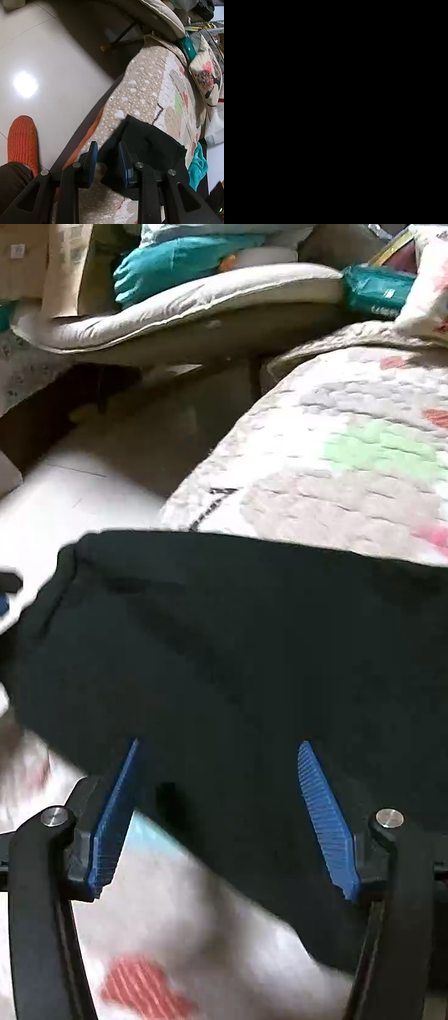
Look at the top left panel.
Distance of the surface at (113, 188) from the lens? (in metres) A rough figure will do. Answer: 0.14
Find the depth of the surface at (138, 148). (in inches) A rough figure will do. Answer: 6
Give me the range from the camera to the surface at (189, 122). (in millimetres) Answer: 409
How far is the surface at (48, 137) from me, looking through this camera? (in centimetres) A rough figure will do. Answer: 37
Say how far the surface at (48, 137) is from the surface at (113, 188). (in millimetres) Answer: 347
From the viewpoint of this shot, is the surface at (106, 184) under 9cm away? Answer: no
